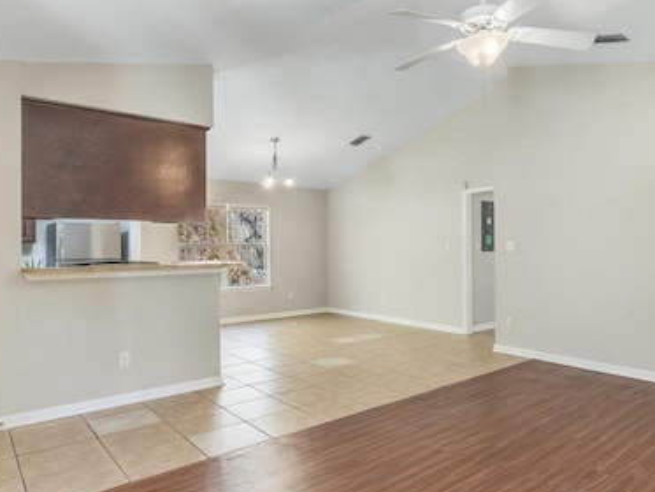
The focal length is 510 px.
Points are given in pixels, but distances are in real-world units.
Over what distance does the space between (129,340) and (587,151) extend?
480 cm

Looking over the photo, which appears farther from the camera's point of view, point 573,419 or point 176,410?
point 176,410

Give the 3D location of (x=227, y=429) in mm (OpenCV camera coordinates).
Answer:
(-716, 1363, 3848)

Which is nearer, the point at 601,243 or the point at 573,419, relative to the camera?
the point at 573,419

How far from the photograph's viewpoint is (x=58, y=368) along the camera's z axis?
428 cm

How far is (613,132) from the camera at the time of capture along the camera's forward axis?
4.85 meters

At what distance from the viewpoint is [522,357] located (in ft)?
18.4

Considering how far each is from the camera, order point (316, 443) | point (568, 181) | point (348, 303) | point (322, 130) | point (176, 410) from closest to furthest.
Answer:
1. point (316, 443)
2. point (176, 410)
3. point (568, 181)
4. point (322, 130)
5. point (348, 303)

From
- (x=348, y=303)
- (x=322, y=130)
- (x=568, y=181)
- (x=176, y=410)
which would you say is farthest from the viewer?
(x=348, y=303)

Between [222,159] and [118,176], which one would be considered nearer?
[118,176]

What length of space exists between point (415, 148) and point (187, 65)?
13.6ft

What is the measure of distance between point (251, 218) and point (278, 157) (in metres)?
1.61

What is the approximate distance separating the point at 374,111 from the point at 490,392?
403 centimetres

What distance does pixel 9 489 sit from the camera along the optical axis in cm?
308

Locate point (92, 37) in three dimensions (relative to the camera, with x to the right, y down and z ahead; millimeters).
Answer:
(-1635, -1472, 3904)

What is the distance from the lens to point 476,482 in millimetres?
2807

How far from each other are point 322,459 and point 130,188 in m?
2.90

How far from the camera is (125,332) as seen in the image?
15.0 ft

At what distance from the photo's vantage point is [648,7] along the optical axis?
132 inches

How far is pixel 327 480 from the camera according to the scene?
9.63 feet

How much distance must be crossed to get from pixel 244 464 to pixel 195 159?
2.90m

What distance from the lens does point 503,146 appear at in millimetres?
5918

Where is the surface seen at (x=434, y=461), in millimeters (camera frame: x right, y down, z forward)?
(688, 1368, 3116)
